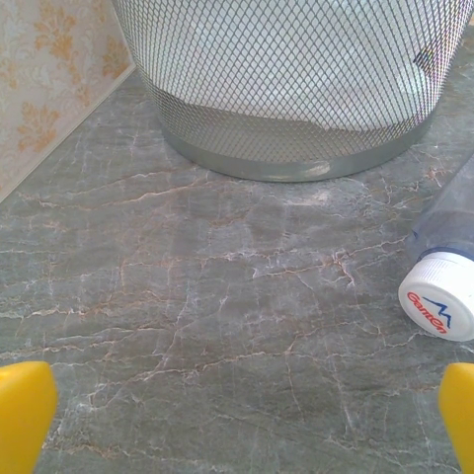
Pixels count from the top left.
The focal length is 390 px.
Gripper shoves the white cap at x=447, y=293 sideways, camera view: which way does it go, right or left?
right
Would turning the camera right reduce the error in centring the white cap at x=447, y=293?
yes
